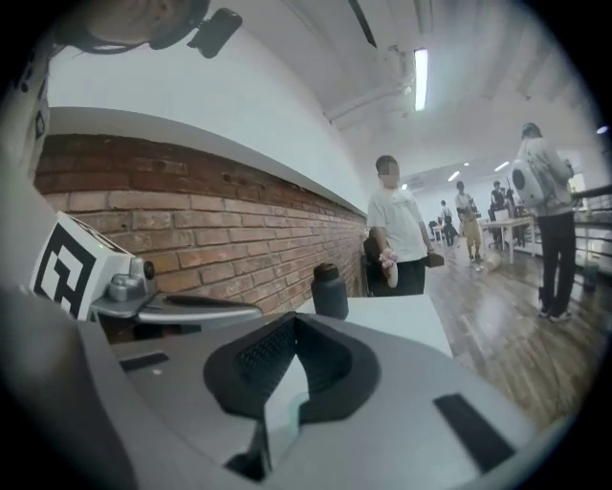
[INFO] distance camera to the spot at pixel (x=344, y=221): 161 cm
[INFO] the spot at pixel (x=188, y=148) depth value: 37 cm
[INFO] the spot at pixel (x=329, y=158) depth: 116 cm
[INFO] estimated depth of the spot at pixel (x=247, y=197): 56 cm
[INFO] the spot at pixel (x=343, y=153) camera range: 182 cm
